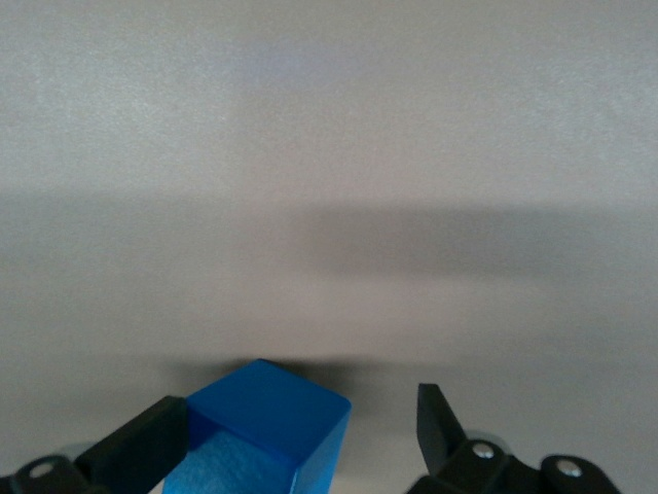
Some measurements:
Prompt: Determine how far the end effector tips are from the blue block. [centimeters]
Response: 2.7 cm

